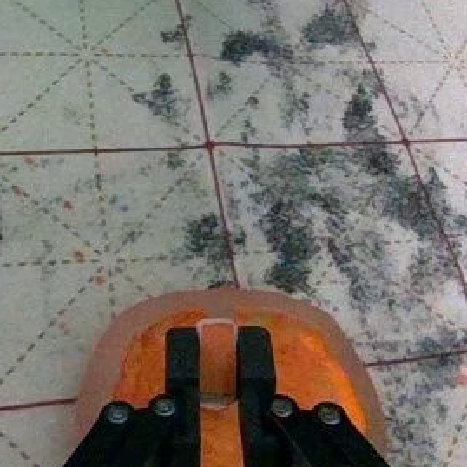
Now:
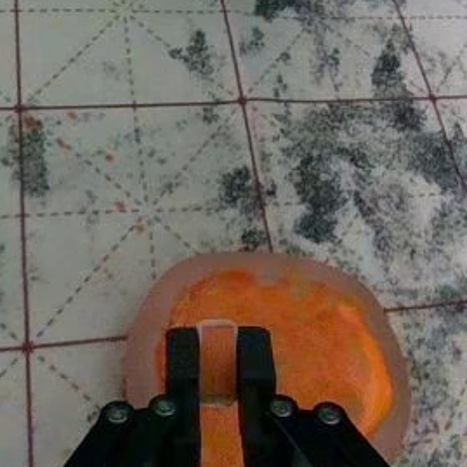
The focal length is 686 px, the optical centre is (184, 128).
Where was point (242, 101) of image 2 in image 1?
[209, 146]
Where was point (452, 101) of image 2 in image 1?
[425, 145]
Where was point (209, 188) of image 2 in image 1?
[174, 236]
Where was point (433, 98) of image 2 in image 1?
[406, 142]
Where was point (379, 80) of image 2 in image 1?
[350, 124]
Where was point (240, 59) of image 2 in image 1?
[206, 103]
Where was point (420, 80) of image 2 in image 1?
[393, 124]
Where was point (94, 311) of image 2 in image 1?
[48, 370]
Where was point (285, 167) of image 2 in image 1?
[254, 214]
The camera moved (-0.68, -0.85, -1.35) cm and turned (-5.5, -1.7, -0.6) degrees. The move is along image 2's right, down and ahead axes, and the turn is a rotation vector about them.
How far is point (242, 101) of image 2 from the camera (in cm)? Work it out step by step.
Match in image 1: (209, 146)
Lens distortion: small
Corrected for the turn = (209, 146) rotated by (5.5, 1.7, 0.6) degrees = (230, 80)
Parallax in y = 80 - 101 = -21 px
Pixels from centre = 80 - 128 = -48 px
Depth = (focal length · move down - pixels from centre · move ahead) / parallax = (686 · (-0.85) - (-48) · (-1.35)) / (-21) = (-583.1 - 64.8) / (-21) = -647.9 / (-21) = 30.9 cm
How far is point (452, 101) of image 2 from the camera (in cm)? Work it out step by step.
Match in image 1: (425, 145)
Lens distortion: small
Corrected for the turn = (425, 145) rotated by (5.5, 1.7, 0.6) degrees = (449, 82)
Parallax in y = 82 - 101 = -19 px
Pixels from centre = 82 - 128 = -46 px
Depth = (focal length · move down - pixels from centre · move ahead) / parallax = (686 · (-0.85) - (-46) · (-1.35)) / (-19) = (-583.1 - 62.1) / (-19) = -645.2 / (-19) = 34.0 cm
